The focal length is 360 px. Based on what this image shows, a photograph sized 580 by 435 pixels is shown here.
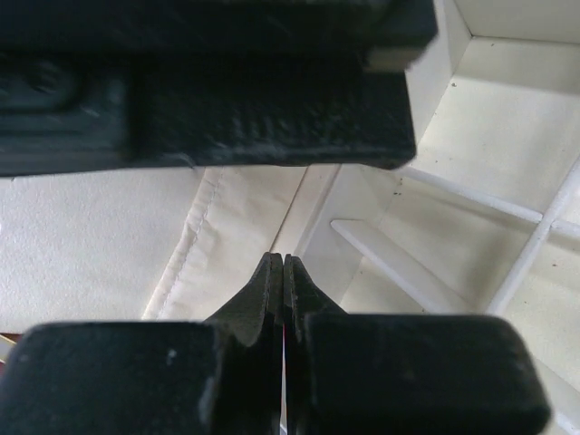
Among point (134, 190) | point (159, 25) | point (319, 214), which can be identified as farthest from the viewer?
point (319, 214)

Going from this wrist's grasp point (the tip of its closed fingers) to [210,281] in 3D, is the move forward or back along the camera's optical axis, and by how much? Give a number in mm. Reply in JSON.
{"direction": "forward", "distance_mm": 33}

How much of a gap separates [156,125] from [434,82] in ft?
0.582

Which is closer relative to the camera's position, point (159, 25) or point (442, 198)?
point (159, 25)

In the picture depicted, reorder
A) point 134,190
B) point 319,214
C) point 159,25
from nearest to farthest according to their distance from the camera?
point 159,25, point 134,190, point 319,214

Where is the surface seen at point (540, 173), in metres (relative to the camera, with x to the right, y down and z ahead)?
(0.116, -0.021, 0.164)

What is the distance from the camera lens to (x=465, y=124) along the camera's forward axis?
0.190 m

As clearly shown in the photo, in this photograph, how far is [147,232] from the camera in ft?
0.533

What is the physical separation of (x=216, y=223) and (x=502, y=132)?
15.0cm

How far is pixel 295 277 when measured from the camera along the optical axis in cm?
11.3

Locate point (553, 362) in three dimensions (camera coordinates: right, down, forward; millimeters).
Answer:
(111, 60, 149)

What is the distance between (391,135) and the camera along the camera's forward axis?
63 millimetres

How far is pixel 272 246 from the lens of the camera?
0.631 ft

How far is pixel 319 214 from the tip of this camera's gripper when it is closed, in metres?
0.036

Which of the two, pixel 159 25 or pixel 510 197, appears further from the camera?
pixel 510 197

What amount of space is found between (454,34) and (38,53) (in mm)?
198

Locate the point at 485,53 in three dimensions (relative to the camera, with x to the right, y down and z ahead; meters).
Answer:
(0.104, -0.089, 0.188)

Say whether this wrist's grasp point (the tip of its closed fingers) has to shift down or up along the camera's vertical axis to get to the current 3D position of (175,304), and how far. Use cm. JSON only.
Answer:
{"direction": "down", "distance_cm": 2.5}

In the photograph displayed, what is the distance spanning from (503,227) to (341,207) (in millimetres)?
78

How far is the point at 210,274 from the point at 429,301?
104mm

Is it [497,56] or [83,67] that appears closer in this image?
[83,67]

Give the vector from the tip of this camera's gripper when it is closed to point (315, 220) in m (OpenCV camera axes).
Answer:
(0.016, -0.018, 0.026)

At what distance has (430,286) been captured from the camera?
16.3 centimetres

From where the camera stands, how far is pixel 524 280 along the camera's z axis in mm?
160

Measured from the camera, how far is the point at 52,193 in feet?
0.457

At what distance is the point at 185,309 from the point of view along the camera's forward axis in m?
0.182
